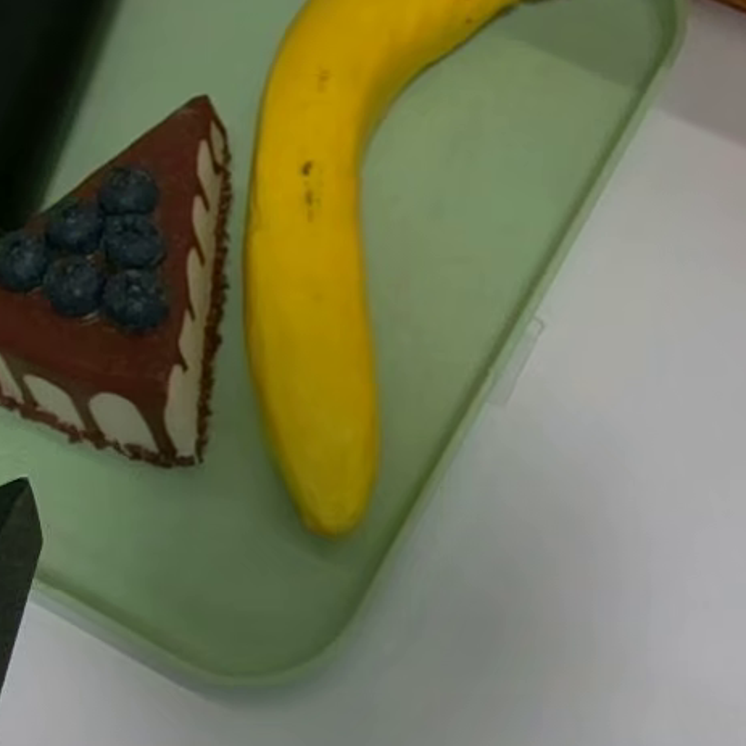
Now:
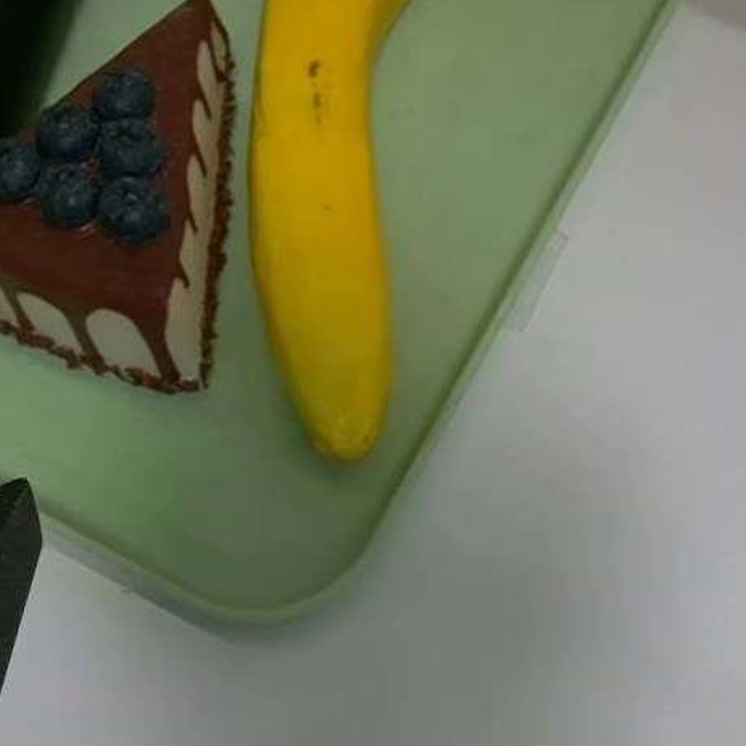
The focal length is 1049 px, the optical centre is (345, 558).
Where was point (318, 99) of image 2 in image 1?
[310, 195]
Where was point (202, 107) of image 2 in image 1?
[201, 201]
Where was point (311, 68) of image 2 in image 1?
[304, 167]
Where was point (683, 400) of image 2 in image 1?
[654, 478]
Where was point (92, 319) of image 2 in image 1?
[95, 401]
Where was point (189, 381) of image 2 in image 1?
[185, 456]
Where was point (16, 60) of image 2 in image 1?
[26, 152]
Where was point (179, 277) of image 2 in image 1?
[178, 363]
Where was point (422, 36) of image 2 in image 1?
[409, 131]
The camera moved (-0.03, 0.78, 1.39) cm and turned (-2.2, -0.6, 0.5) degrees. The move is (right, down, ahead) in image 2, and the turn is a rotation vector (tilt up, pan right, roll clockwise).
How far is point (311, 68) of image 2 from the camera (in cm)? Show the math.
Match in image 1: (304, 167)
Lens distortion: small
Corrected for the turn = (304, 167) rotated by (2.2, 0.6, -0.5) degrees = (311, 121)
Parallax in y = 121 − 68 = 53 px
Pixels from centre = 121 − 558 = -437 px
Depth = (focal length × move down − pixels from centre × move ahead) / parallax = (1049 × 0.78 − (-437) × 1.39) / 53 = (818.22 − (-607.43)) / 53 = 1425.65 / 53 = 26.9 cm
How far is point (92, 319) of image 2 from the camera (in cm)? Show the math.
Match in image 1: (95, 401)
Lens distortion: small
Corrected for the turn = (95, 401) rotated by (2.2, 0.6, -0.5) degrees = (103, 362)
Parallax in y = 362 − 319 = 43 px
Pixels from centre = 362 − 558 = -196 px
Depth = (focal length × move down − pixels from centre × move ahead) / parallax = (1049 × 0.78 − (-196) × 1.39) / 43 = (818.22 − (-272.44)) / 43 = 1090.66 / 43 = 25.4 cm
